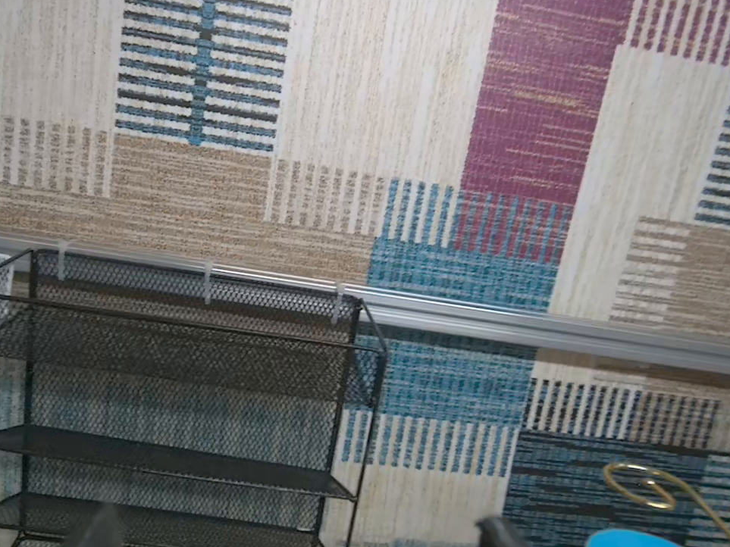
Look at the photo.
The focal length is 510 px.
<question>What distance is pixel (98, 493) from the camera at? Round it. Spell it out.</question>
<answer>Fifty-three centimetres.</answer>
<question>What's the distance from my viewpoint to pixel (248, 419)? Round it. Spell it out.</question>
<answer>Fifty-five centimetres.</answer>
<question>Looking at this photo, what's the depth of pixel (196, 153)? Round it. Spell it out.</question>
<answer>Forty-nine centimetres.</answer>
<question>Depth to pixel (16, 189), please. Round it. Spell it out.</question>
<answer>Forty-six centimetres.</answer>
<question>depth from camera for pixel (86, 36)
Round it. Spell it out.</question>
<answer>Forty-five centimetres.</answer>
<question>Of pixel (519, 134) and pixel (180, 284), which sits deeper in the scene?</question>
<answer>Pixel (519, 134).</answer>
